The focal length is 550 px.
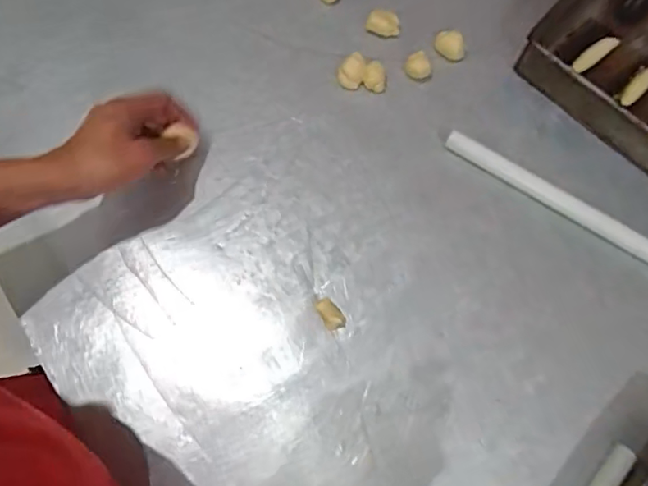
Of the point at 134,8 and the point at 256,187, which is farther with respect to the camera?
the point at 134,8

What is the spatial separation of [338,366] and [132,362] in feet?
0.677

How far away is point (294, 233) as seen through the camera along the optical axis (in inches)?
23.20

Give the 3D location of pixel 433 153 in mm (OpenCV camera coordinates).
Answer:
(123, -101, 615)

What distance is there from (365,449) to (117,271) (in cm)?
30.8

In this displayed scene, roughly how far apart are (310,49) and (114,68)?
0.235 meters

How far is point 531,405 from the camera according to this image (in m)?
0.539

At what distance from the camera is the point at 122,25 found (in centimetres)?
66.9

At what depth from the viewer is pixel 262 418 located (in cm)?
53.3

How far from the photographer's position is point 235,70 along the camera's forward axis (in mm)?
650

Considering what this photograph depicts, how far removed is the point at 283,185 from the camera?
607 millimetres

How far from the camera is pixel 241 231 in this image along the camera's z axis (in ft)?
1.924

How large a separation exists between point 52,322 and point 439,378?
15.42 inches

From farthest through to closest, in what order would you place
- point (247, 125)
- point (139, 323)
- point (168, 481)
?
point (247, 125)
point (139, 323)
point (168, 481)

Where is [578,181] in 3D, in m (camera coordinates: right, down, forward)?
(0.287, -0.070, 0.618)

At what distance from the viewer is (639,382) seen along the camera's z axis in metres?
0.543

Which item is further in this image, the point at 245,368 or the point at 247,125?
the point at 247,125

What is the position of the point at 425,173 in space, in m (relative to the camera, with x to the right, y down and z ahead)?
(0.112, -0.077, 0.607)

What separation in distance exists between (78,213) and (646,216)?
1.996ft

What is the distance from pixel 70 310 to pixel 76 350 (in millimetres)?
41

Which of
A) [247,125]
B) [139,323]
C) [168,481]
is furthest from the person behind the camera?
[247,125]

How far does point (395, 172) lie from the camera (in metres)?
0.610

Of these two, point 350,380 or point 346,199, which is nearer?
point 350,380
